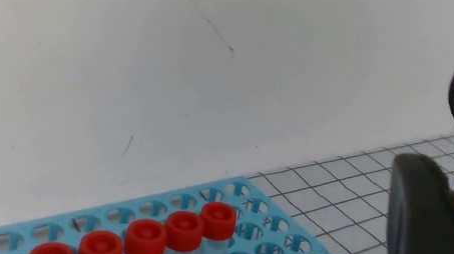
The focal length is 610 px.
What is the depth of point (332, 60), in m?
0.769
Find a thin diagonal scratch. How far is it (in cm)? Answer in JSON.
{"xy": [191, 1], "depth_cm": 61.3}
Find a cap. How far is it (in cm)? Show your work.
Position in the image: (145, 239)
Edges: (124, 240), (165, 240)
Span in the image = 165 − 124 = 41 px
Actual span ≈ 2.9 cm
Depth = focal length × actual span ÷ span in the image = 610 × 2.9 ÷ 41 = 43.1 cm
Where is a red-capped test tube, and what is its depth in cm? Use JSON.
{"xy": [100, 246], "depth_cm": 42.8}
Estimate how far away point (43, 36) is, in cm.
53.6
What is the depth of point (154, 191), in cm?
67.4
